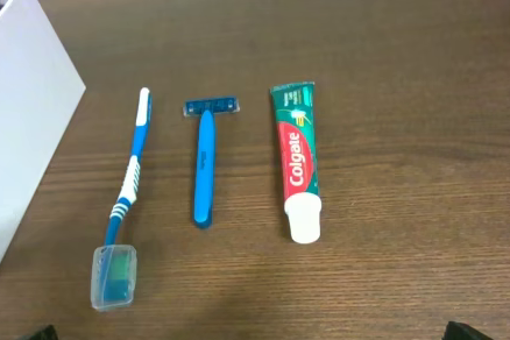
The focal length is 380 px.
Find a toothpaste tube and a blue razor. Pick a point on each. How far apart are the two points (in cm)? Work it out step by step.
Toothpaste tube: pixel (290, 94), depth ≈ 28.4 cm
Blue razor: pixel (203, 108), depth ≈ 29.9 cm
Offset in the image plane ≈ 6.7 cm
Depth offset = 29.9 − 28.4 = 1.5 cm
Distance = √(offset in the image plane² + depth offset²) = √(6.7² + 1.5²) = 6.9 cm
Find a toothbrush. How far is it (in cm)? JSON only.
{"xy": [127, 193], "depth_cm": 24.9}
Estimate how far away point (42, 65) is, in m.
0.281
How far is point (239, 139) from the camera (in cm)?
28.1
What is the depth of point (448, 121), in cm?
26.6
